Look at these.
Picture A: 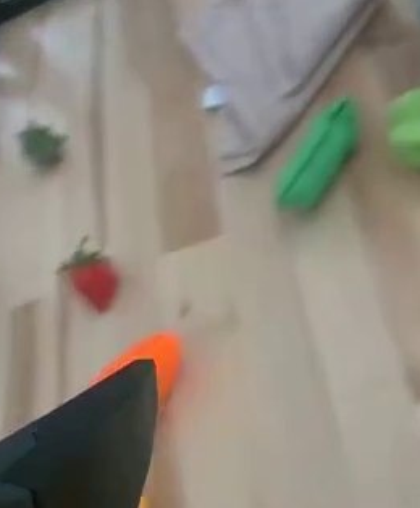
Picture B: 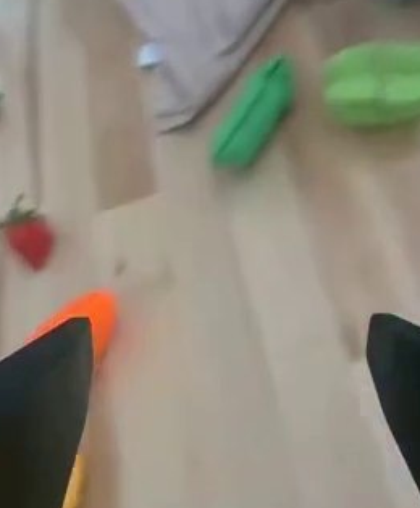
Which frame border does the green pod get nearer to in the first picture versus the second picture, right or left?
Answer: right
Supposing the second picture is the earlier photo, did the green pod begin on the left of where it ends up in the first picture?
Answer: yes
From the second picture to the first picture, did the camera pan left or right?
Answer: left
